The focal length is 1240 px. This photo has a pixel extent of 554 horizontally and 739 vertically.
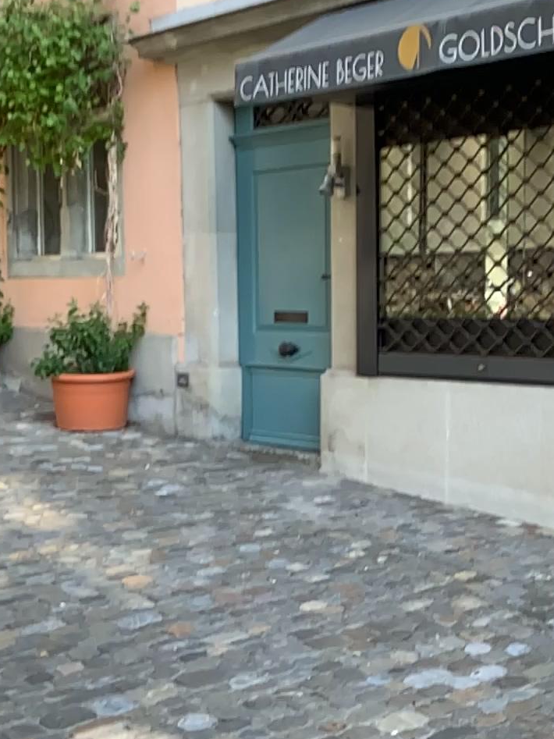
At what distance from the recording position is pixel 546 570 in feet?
15.8

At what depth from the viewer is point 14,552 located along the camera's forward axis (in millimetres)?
5002

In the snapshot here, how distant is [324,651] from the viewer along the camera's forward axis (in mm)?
3879

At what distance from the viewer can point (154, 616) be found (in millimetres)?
4228

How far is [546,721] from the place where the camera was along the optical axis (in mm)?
3316

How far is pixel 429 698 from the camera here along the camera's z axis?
11.4 feet
